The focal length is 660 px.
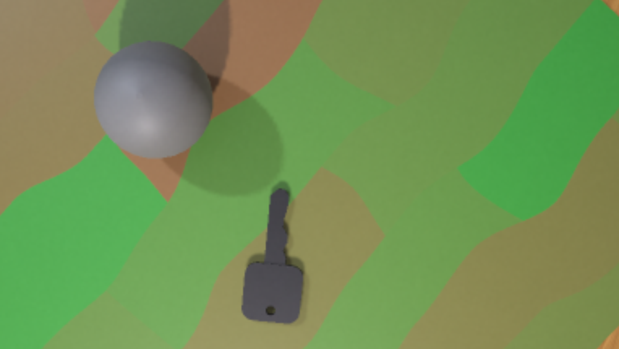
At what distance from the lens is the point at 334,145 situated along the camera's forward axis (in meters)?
0.266

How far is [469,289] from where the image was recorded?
26.8 cm

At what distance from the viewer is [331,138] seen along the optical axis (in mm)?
266

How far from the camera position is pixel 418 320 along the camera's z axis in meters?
0.268

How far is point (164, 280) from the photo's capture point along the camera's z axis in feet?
0.882

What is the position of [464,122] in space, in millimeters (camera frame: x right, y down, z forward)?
(62, -21, 265)

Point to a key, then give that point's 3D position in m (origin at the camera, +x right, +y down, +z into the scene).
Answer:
[273, 273], at (-0.015, 0.040, 0.265)

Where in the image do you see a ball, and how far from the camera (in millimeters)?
[153, 99], 224 millimeters

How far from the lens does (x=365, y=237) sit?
10.52 inches

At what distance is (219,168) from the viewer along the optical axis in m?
0.267

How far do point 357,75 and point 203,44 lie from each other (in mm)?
63

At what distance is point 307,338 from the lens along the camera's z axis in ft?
0.883

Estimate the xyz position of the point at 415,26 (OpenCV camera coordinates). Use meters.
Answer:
(0.042, -0.058, 0.264)
